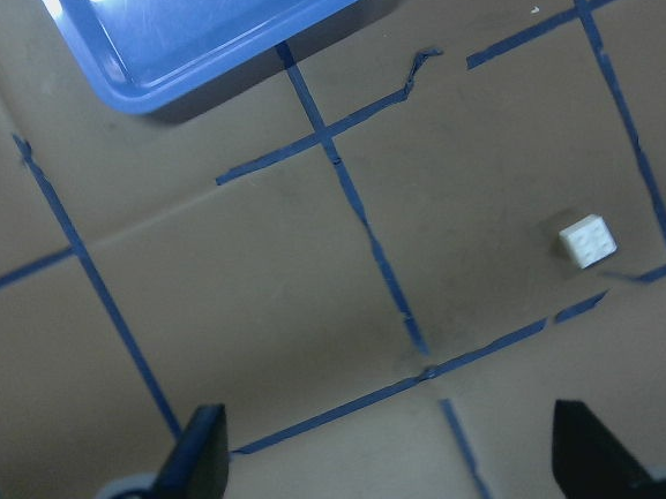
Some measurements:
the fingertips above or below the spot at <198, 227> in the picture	below
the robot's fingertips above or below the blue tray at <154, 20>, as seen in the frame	below
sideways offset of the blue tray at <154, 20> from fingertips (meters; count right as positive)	-0.173
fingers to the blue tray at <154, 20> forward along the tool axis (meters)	0.308
